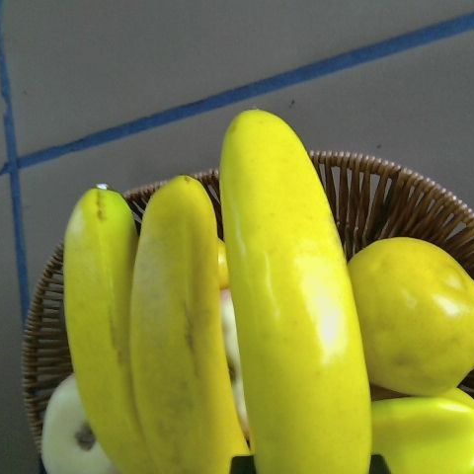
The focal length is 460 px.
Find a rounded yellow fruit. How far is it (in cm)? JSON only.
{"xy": [426, 315], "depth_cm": 19.7}
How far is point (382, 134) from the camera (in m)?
0.286
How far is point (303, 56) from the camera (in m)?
0.306
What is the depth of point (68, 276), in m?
0.239
